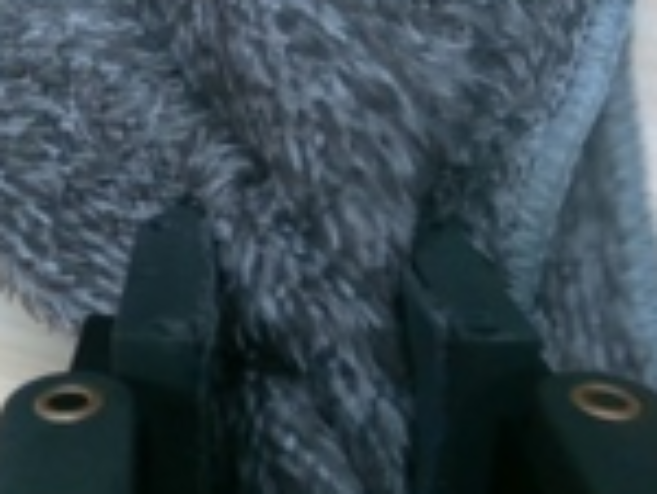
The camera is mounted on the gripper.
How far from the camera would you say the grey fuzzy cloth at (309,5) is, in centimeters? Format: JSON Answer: {"result_cm": 10.3}
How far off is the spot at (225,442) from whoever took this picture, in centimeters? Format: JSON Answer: {"result_cm": 8.7}
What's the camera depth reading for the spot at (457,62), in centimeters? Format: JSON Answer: {"result_cm": 10.9}
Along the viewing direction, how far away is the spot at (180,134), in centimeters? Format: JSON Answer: {"result_cm": 10.4}
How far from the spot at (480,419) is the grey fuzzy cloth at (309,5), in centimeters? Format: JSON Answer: {"result_cm": 5.5}
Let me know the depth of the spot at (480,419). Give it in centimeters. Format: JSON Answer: {"result_cm": 7.9}
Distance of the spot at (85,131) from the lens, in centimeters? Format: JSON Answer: {"result_cm": 10.7}
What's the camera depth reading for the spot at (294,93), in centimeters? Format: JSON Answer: {"result_cm": 9.5}
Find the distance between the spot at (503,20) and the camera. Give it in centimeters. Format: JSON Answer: {"result_cm": 11.6}
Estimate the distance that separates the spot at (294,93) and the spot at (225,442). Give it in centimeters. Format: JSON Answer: {"result_cm": 4.0}
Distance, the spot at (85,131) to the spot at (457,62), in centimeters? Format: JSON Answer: {"result_cm": 5.0}
